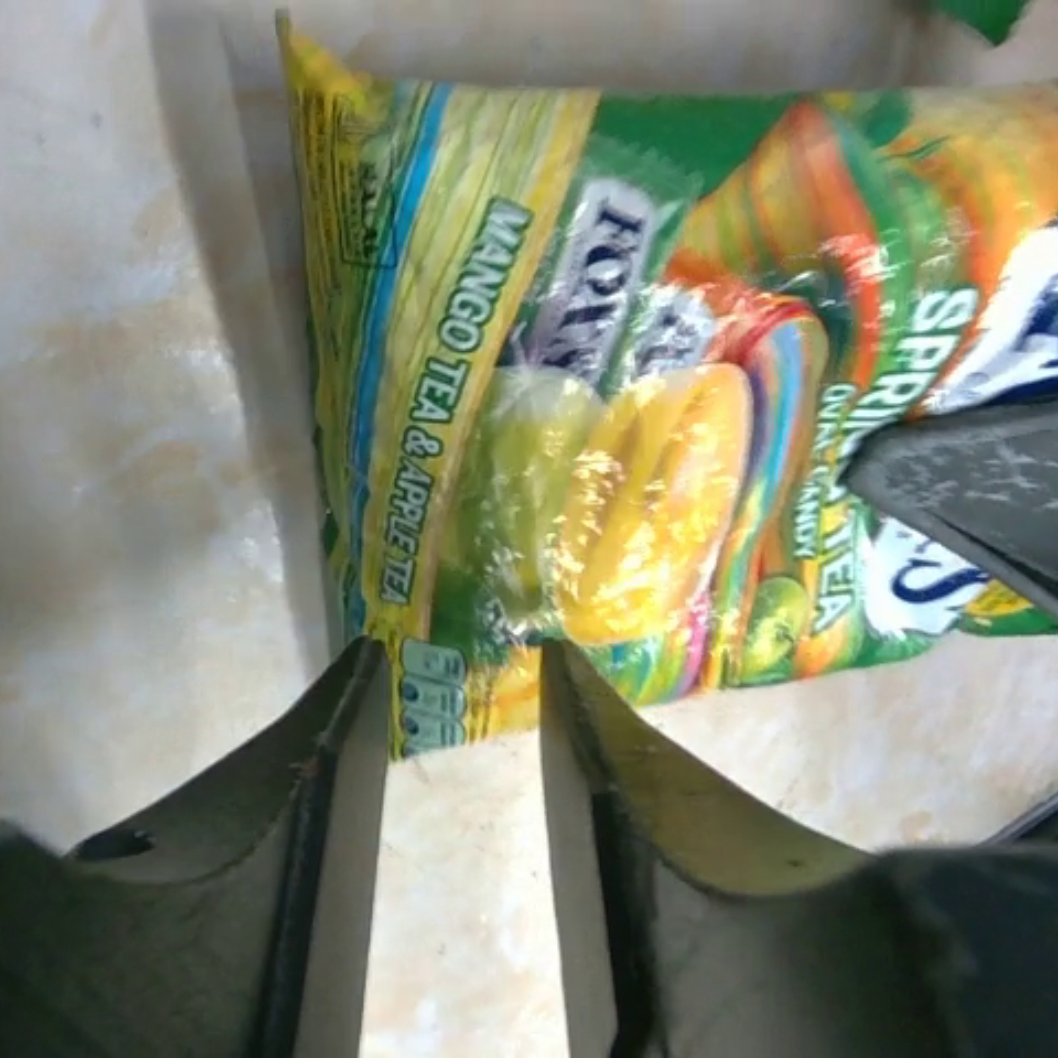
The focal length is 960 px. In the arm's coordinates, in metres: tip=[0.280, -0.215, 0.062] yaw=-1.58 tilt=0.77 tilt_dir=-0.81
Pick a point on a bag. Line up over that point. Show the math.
Bag: pixel (651, 287)
Spot straight below the gripper: (443, 639)
Gap right in the image ≈ 0.022 m
Gap up in the image ≈ 0.055 m
Image right, in the arm's axes = (cos(yaw), sin(yaw)) = (cos(-1.58), sin(-1.58)) = (-0.009, -1.000)
Image up, in the arm's axes = (-sin(yaw), cos(yaw)) = (1.000, -0.009)
Move = gap right × image right + gap up × image up = 0.022 × (-0.009, -1.000) + 0.055 × (1.000, -0.009) = (0.055, -0.022) m
Goal = tip + move = (0.280, -0.215) + (0.055, -0.022) = (0.335, -0.237) m
Distance to move = √(0.055² + (-0.022)²) = 0.059 m
Lined up before moving (within 0.02 m)? 0.059 ≥ 0.02, so no
